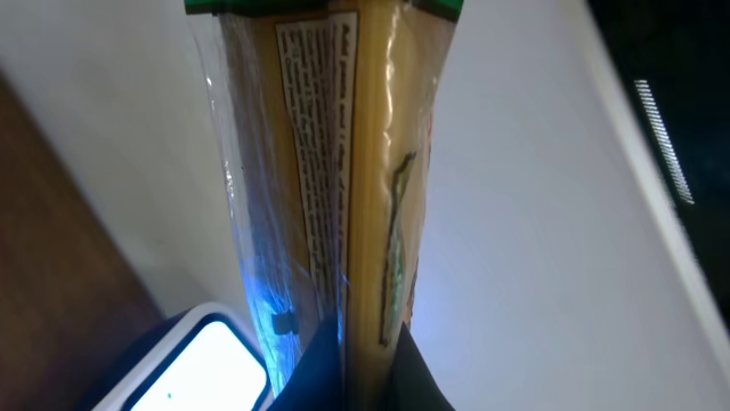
1. What's the z-distance of the white scanner near (195, 371) from the camera, in inches?
9.0
2. How much farther off is point (127, 151) than point (497, 145), in inches?
1.6
3. Please tell me the depth of point (542, 340) as seen from the camera. Answer in inches.
10.4
4. Camera-to-point (576, 203) range, in inches?
9.5
5. camera to point (97, 332) distance pls
Answer in inches.
10.3
6. Could you estimate how far point (131, 30) is from the camera, in inches?
10.2
7. What distance is there between point (131, 30) and point (97, 332), in inches?
8.5
